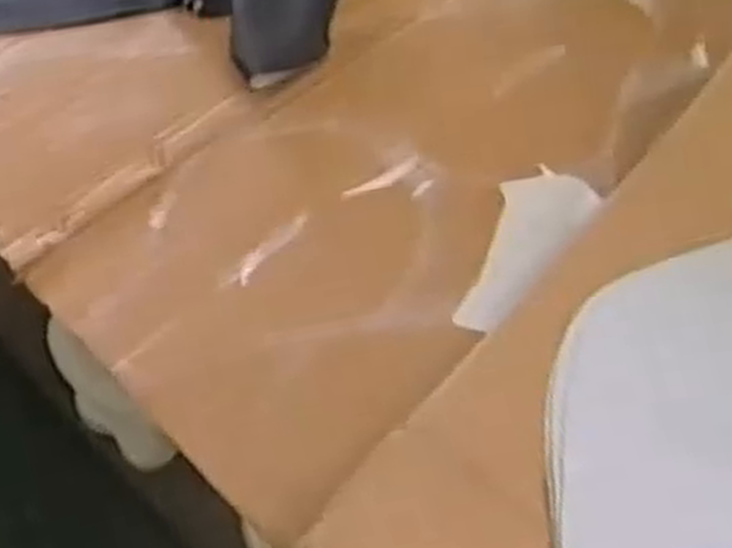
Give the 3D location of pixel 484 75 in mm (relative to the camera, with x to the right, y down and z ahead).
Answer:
(105, -179, 1042)

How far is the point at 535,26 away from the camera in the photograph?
1069mm

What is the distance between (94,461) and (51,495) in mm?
73

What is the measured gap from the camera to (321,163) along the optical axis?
96.1 cm

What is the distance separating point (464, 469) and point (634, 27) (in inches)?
19.81

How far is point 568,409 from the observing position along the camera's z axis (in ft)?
2.649

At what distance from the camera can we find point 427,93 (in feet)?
3.378

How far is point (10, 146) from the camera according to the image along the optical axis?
97.2cm

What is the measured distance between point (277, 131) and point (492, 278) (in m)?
0.225

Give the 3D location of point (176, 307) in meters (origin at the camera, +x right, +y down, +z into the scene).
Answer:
(-0.149, 0.026, 0.881)

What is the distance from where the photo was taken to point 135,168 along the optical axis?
0.962 m

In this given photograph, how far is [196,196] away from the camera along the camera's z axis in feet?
3.082

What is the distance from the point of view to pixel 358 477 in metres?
0.769

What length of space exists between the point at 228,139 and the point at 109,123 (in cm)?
11.2

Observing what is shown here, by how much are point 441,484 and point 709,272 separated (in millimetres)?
251

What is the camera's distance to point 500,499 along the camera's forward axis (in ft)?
2.523

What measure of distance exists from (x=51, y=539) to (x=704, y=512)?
35.34 inches

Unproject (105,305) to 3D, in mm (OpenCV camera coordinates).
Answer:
(-207, 25, 883)
